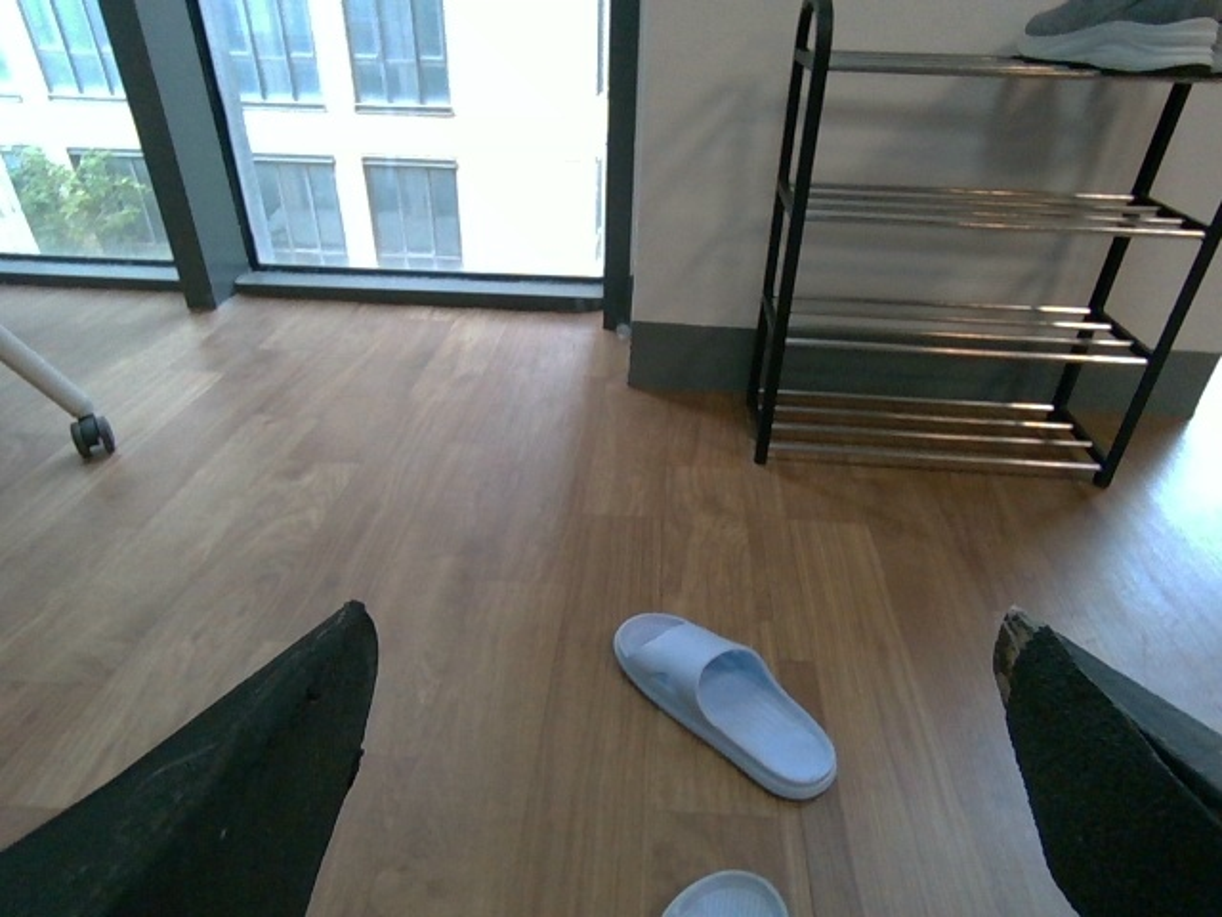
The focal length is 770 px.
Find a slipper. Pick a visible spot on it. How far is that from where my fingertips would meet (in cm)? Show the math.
Where the fingertips would meet: pixel (677, 630), depth ≈ 10.2 cm
Slipper: pixel (707, 679), depth ≈ 70.0 cm
Ahead = object depth - fingertip depth = 70.0 - 10.2 = 59.8 cm
Right of the fingertips ≈ 8.0 cm
Down from the fingertips ≈ 17.1 cm
Distance = √(ahead² + right² + down²) = √(59.8² + 8.0² + 17.1²) = 62.7 cm
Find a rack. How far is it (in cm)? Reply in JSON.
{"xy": [927, 430], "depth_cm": 115.8}
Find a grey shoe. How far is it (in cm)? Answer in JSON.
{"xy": [1100, 33], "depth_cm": 76.2}
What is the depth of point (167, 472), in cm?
102.9
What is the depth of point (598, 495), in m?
1.006
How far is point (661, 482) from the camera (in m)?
1.038
